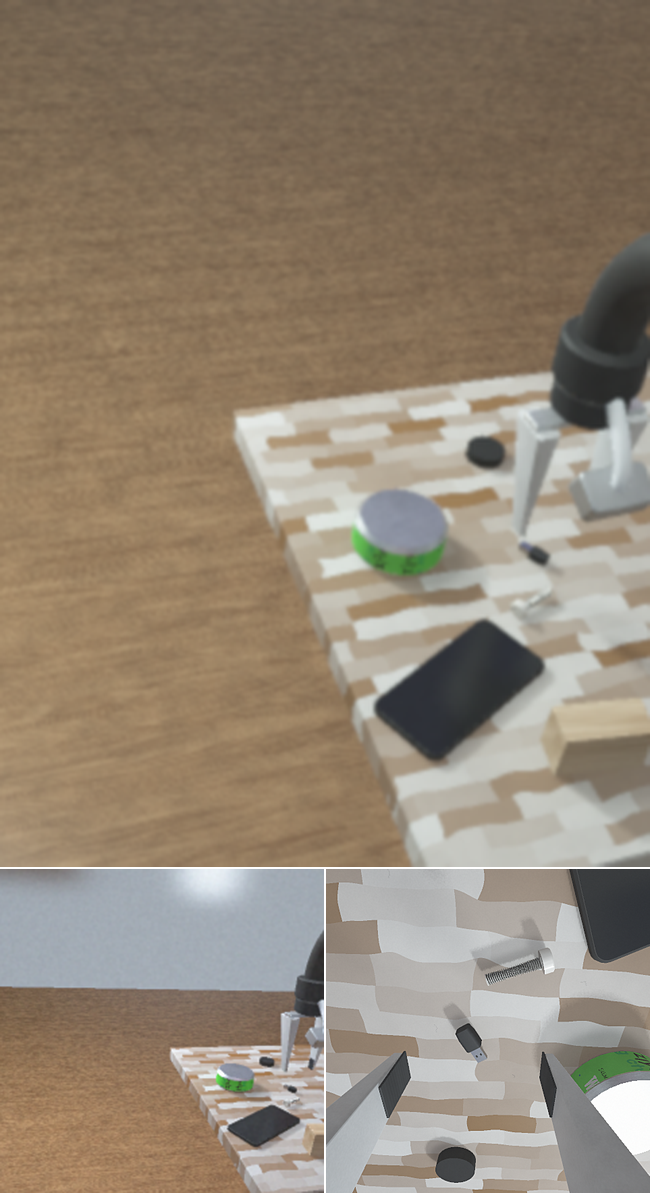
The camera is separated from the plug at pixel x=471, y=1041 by 16.2cm.
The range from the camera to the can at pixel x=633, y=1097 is 15.0cm.
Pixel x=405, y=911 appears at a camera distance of 13.9cm.
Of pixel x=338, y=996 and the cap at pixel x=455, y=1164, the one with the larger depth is the cap at pixel x=455, y=1164.
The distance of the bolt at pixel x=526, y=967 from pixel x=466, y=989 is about 4.4cm.
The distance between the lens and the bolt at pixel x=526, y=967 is 14.0cm.
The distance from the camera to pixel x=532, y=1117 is 20.9cm.
